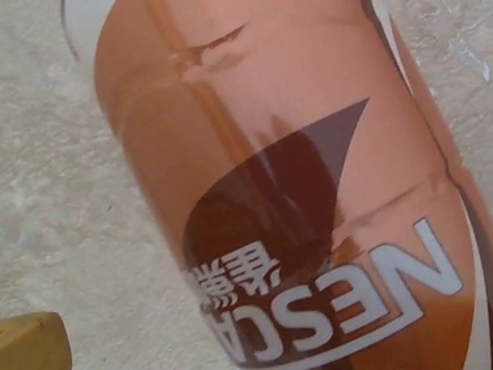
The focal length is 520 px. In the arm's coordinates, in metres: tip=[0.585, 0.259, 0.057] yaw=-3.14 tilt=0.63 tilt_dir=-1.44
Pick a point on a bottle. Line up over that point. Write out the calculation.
Bottle: at (319, 207)
Spot straight below the gripper: (327, 338)
Error right in the image ≈ 0.001 m
Error up in the image ≈ 0.022 m
Image right, in the arm's axes = (cos(yaw), sin(yaw)) = (cos(-3.14), sin(-3.14)) = (-1.000, -0.002)
Image up, in the arm's axes = (-sin(yaw), cos(yaw)) = (0.002, -1.000)
Move = error right × image right + error up × image up = 0.001 × (-1.000, -0.002) + 0.022 × (0.002, -1.000) = (-0.001, -0.022) m
Target = tip + move = (0.585, 0.259) + (-0.001, -0.022) = (0.584, 0.237) m
Length of the move = √((-0.001)² + (-0.022)²) = 0.022 m
Lined up before the move (within 0.02 m)? 0.022 ≥ 0.02, so no
